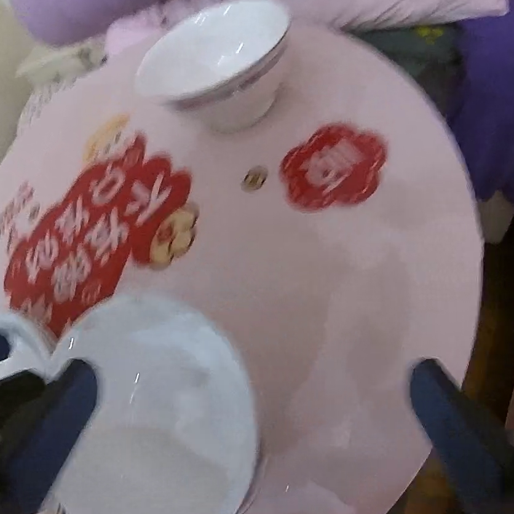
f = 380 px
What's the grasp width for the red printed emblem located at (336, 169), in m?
0.074
